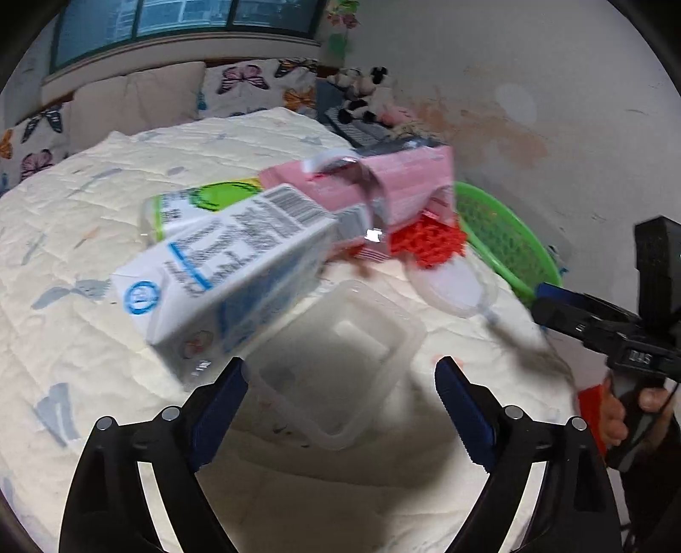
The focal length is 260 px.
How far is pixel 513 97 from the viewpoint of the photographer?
0.642m

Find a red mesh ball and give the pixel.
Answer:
(424, 241)

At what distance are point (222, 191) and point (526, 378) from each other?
27.8 cm

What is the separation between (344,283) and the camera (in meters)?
0.191

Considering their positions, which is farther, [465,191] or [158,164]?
[465,191]

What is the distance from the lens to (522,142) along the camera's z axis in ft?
2.320

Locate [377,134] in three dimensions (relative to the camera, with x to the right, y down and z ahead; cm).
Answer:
(17.2, -71.2, 105.0)

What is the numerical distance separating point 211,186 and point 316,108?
4.211 feet

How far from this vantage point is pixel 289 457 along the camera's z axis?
107 mm

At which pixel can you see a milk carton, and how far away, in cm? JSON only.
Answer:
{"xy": [221, 272], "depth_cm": 9.3}

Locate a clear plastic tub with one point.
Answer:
(340, 353)

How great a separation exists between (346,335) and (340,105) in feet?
4.671

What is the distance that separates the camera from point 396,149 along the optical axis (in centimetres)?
13.5

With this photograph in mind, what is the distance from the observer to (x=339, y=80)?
41.49 inches

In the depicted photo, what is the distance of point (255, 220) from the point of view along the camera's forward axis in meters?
0.113

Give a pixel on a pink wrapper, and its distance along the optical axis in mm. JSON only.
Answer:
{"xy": [387, 185], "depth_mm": 142}

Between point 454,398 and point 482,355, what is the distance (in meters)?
0.110

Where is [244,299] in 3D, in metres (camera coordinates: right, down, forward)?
(-0.039, 0.004, 0.104)

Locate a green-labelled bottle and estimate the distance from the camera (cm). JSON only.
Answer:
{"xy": [191, 205], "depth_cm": 14.0}

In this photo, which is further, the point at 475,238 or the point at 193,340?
the point at 475,238

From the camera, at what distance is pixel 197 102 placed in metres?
0.717

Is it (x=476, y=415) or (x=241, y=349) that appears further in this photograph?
(x=241, y=349)
